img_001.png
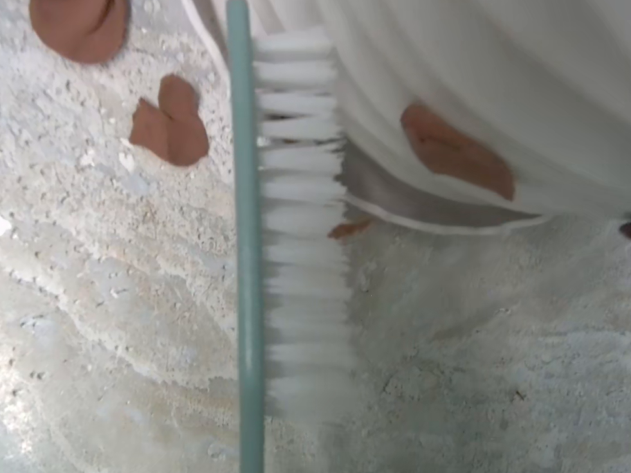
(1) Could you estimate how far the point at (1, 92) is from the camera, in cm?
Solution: around 10.7 cm
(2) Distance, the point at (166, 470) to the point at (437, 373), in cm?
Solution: around 11.8 cm
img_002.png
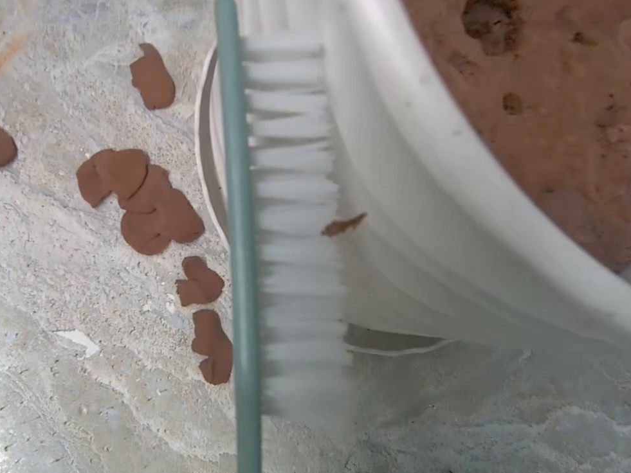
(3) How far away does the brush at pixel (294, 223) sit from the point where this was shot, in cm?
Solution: around 8.1 cm
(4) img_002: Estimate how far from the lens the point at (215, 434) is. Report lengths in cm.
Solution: around 21.5 cm
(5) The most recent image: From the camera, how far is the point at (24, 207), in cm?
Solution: around 17.8 cm
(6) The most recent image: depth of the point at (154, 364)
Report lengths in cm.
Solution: around 20.2 cm
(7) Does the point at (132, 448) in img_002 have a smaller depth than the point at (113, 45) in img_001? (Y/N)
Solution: N
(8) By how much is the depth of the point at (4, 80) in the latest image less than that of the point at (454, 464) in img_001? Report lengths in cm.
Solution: 3.6 cm
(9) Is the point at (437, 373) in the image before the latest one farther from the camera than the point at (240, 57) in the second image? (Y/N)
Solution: Y
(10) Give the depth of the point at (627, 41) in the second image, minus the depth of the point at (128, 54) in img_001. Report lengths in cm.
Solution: 3.3 cm
